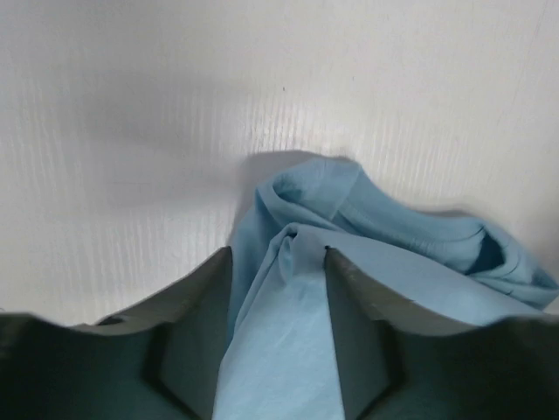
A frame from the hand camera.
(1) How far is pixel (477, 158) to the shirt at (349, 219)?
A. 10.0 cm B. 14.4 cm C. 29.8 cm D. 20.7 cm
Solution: A. 10.0 cm
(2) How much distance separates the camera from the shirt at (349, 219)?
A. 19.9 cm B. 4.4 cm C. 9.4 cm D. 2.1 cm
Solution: A. 19.9 cm
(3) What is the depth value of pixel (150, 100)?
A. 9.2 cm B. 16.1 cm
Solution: B. 16.1 cm
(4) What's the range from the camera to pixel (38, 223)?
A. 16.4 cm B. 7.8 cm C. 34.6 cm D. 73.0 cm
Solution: A. 16.4 cm
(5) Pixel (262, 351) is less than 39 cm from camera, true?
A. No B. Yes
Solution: B. Yes
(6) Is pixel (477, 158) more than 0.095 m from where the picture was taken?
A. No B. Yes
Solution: B. Yes
